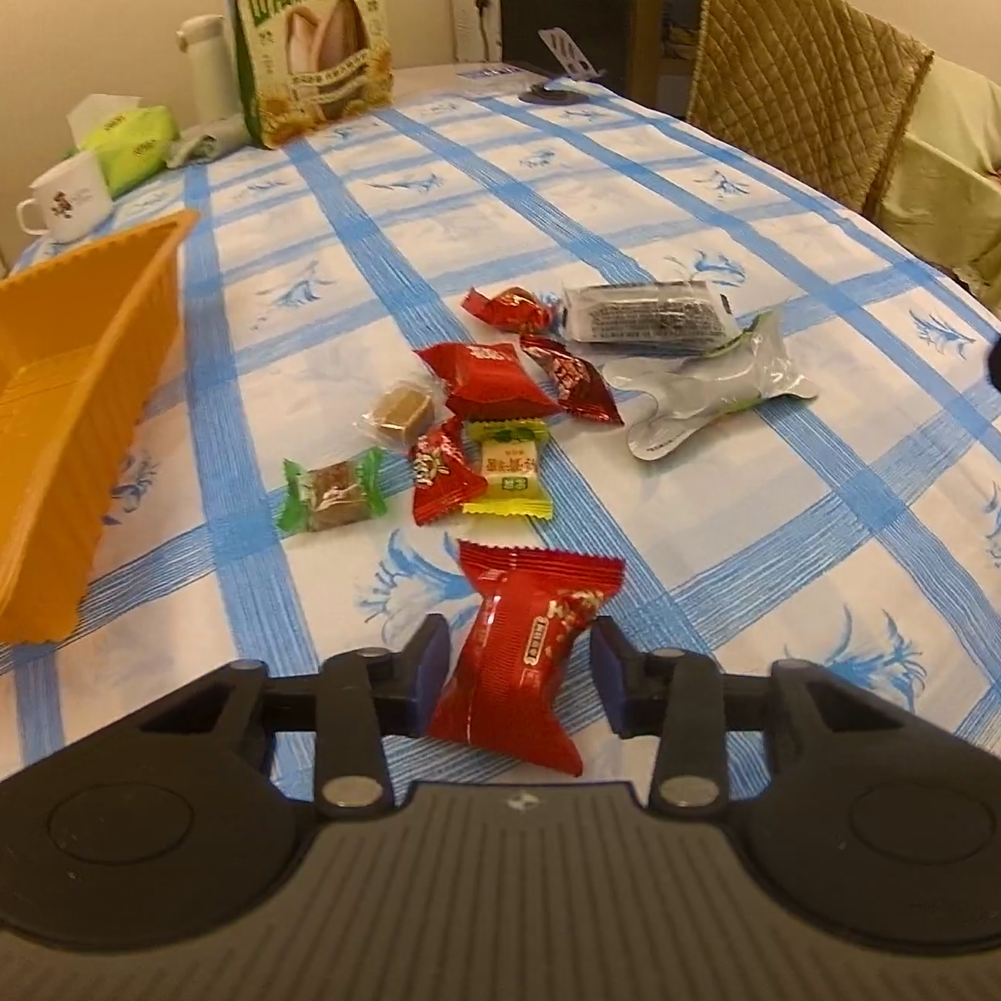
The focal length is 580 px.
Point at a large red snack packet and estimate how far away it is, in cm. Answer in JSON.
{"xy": [528, 639], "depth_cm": 15.3}
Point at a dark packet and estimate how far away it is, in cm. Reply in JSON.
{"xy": [644, 311], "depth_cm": 25.9}
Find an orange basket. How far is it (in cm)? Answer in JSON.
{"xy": [36, 430], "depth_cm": 25.2}
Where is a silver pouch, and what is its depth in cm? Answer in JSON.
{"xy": [721, 378], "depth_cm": 23.0}
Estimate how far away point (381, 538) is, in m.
0.208
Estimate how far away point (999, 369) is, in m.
0.136
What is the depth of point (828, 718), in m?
0.077
